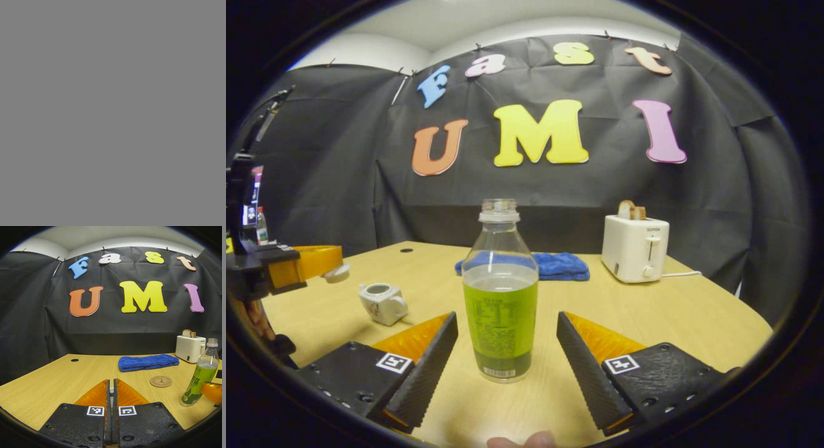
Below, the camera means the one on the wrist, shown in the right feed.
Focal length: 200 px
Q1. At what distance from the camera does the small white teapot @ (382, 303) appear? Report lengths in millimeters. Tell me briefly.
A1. The small white teapot @ (382, 303) lies at roughly 208 mm from the camera.

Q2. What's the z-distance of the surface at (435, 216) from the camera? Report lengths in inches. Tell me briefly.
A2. From the lens, the surface at (435, 216) is about 31.8 in away.

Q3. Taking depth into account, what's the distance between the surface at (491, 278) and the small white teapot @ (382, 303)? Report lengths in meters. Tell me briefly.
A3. From the surface at (491, 278) to the small white teapot @ (382, 303) it is 0.213 m.

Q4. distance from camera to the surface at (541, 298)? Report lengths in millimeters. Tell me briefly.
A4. The distance from the camera to the surface at (541, 298) is 363 mm.

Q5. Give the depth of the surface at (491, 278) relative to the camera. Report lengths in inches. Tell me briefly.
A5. In this image, the depth of the surface at (491, 278) is roughly 5.1 in.

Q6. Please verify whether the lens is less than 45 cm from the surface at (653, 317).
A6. Yes

